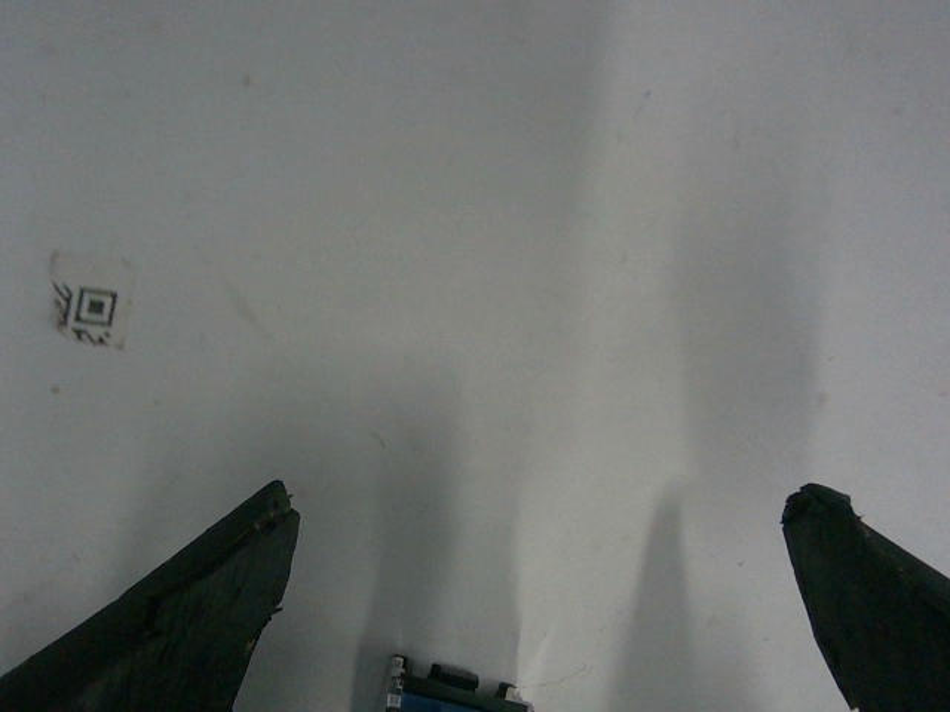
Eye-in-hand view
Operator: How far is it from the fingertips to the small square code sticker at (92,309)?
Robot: About 102 mm.
